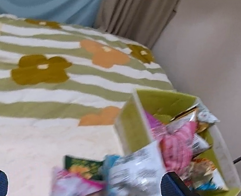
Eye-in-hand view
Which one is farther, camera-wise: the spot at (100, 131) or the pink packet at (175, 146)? the spot at (100, 131)
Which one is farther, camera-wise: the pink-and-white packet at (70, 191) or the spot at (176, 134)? the spot at (176, 134)
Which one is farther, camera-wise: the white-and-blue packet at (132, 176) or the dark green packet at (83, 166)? the dark green packet
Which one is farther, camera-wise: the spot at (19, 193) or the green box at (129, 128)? the green box at (129, 128)
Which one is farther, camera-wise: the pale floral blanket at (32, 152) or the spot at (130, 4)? the spot at (130, 4)
